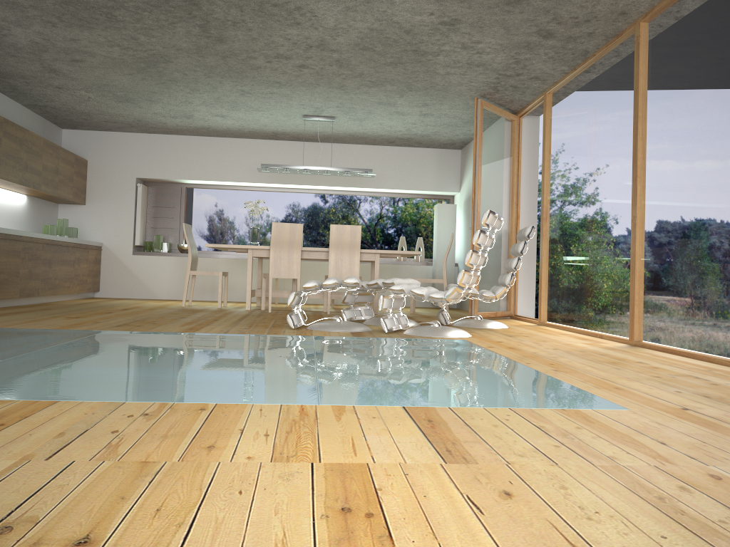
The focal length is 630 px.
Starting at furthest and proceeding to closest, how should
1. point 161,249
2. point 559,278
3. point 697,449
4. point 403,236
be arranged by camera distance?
point 403,236, point 161,249, point 559,278, point 697,449

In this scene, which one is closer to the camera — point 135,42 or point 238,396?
point 238,396

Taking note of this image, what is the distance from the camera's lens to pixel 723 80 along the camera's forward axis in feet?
12.4

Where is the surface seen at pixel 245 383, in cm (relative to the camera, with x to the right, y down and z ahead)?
(-48, 51, 252)

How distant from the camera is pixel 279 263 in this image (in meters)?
7.18

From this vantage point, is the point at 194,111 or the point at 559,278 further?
the point at 194,111

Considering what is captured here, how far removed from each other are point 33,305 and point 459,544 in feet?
22.6

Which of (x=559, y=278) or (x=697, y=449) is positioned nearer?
(x=697, y=449)

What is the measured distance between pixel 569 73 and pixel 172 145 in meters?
5.89

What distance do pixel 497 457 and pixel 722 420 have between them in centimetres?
102

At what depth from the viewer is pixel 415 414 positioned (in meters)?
2.06

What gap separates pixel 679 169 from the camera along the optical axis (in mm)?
4190

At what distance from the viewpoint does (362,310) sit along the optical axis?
6121 millimetres

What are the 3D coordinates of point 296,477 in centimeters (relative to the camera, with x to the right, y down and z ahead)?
(-15, 49, 138)

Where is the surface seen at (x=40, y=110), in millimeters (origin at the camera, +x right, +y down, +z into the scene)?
(-4188, -1870, 8167)

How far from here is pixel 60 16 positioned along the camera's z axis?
5.09m

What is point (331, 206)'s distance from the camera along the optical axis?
1000 cm

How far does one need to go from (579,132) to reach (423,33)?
69.2 inches

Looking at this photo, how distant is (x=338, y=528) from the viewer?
1.11 meters

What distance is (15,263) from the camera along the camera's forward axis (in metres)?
6.57

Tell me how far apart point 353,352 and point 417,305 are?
239 inches

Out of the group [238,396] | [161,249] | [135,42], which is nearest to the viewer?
[238,396]

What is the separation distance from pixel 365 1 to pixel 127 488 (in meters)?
4.09
